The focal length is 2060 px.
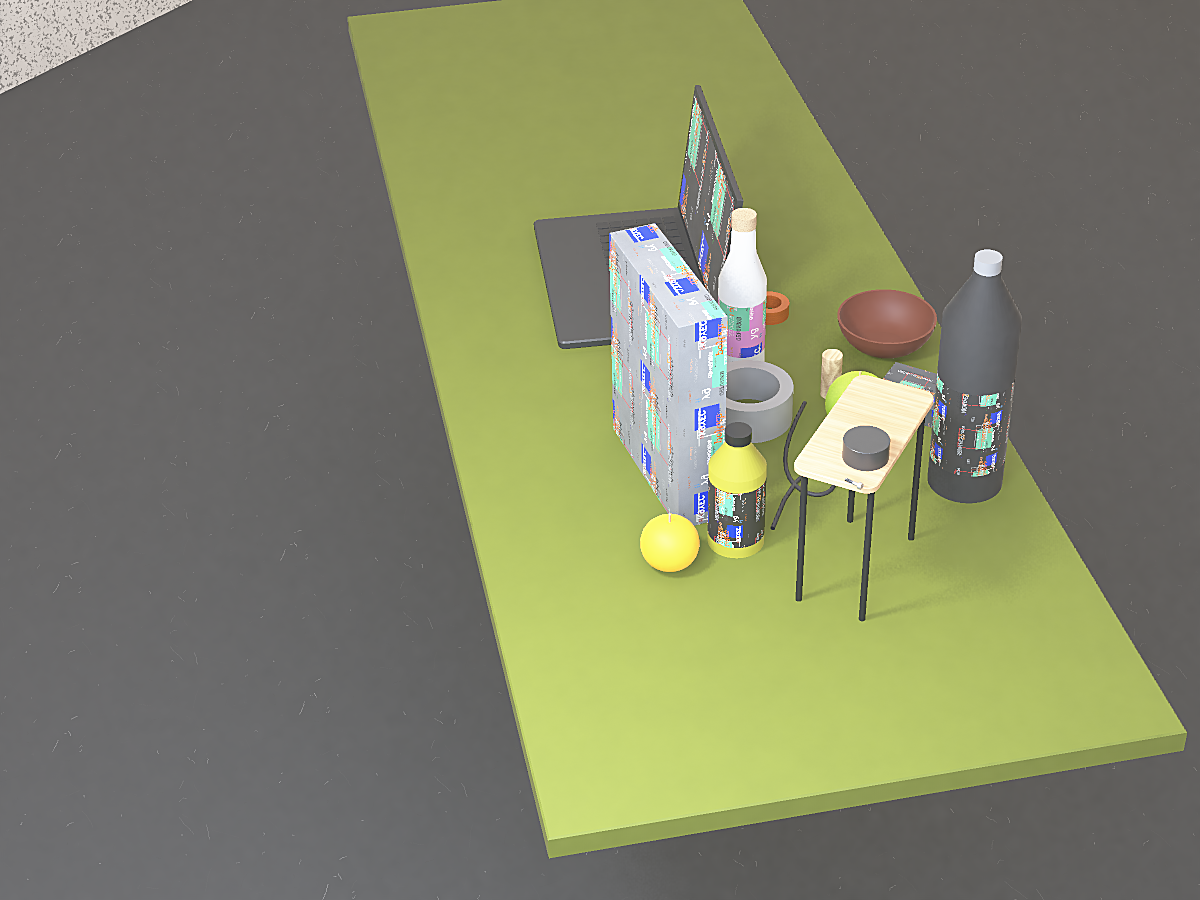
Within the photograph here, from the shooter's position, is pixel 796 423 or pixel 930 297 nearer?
pixel 796 423

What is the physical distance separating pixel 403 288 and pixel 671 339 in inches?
80.83

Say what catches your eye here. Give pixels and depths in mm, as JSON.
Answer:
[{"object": "cylinder", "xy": [830, 369], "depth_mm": 2551}, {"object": "bowl", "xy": [886, 322], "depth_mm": 2700}]

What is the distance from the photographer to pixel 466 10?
3.50m

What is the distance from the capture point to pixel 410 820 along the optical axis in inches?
120.62

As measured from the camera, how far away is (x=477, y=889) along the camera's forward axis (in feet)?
9.70

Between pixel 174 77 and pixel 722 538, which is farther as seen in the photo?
pixel 174 77

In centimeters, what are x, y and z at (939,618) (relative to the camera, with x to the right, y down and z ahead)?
(37.1, 18.4, 225.3)

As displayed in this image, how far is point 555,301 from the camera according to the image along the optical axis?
2.75 metres

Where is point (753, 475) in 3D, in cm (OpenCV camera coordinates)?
(17.0, 2.8, 227.8)

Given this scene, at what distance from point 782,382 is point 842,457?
0.38 metres

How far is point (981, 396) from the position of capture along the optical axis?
2318mm

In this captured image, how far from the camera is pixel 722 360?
2261 millimetres

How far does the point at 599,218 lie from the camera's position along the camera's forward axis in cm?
292.1

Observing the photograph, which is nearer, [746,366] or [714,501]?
[714,501]

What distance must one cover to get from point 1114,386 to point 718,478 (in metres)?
1.83

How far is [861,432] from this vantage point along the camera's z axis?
7.088ft

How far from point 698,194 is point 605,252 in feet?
0.50
